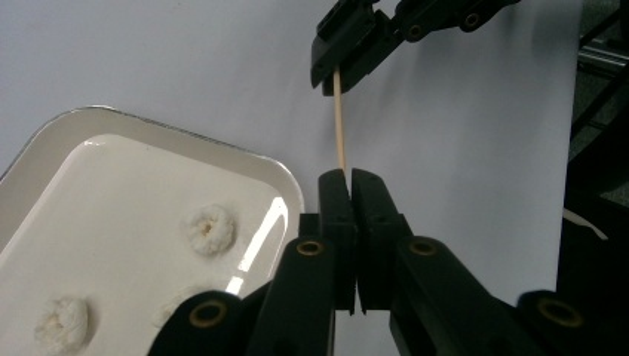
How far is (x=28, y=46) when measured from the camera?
8.41 inches

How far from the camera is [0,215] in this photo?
160 millimetres

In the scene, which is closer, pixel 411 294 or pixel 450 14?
pixel 411 294

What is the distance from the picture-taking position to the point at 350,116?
191mm

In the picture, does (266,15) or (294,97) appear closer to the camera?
(294,97)

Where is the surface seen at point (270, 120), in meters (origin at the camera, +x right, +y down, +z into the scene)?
(-0.026, -0.034, 0.191)

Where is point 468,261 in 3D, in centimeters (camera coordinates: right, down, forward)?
(7.7, 4.2, 16.1)

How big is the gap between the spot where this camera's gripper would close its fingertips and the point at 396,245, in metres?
0.044

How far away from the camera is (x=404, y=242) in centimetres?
7.1

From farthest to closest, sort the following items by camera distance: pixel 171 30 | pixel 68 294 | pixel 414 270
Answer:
pixel 171 30 > pixel 68 294 > pixel 414 270

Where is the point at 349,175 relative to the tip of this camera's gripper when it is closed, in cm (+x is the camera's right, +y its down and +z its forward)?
(1.0, -0.9, 6.5)

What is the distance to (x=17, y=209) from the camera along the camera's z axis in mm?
165

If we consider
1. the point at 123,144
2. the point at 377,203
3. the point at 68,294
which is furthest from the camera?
the point at 123,144

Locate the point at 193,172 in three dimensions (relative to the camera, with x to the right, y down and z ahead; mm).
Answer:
(-67, -3, 177)

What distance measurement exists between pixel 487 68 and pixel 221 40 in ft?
0.566

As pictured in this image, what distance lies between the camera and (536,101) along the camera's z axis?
19.2 cm

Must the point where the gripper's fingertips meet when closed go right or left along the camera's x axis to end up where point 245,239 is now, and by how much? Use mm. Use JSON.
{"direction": "left", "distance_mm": 45}

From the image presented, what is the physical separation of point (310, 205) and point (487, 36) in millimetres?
162

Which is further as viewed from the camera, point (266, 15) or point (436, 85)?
point (266, 15)

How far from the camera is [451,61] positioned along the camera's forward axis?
0.668 ft

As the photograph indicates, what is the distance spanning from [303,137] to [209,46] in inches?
3.65

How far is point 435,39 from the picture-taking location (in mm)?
210

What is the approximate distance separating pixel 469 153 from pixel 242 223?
131 mm

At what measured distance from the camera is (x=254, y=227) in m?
0.166

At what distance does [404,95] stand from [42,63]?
234mm

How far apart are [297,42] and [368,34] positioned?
3.29 inches

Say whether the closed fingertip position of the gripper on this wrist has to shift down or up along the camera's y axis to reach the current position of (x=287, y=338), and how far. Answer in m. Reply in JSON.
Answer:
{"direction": "down", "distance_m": 0.017}
